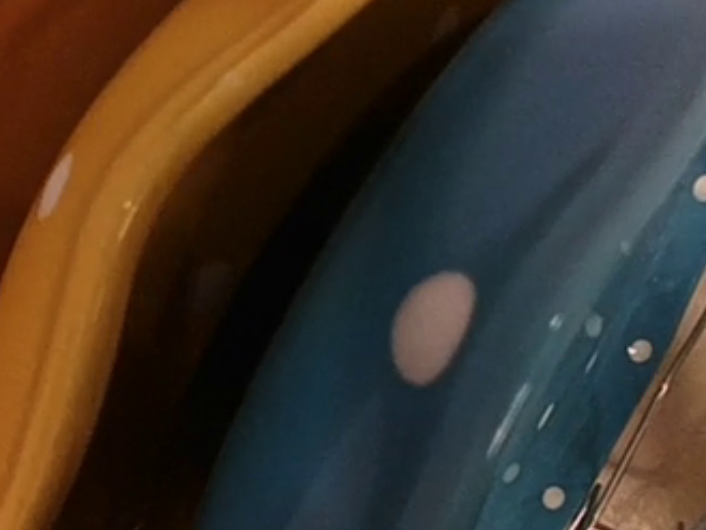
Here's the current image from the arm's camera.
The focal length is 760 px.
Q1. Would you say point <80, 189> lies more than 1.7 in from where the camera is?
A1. Yes

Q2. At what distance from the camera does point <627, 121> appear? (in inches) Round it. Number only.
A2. 2

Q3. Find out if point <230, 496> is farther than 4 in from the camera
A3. No

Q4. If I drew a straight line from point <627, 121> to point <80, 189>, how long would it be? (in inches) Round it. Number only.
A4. 2

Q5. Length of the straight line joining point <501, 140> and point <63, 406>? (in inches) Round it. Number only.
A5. 2

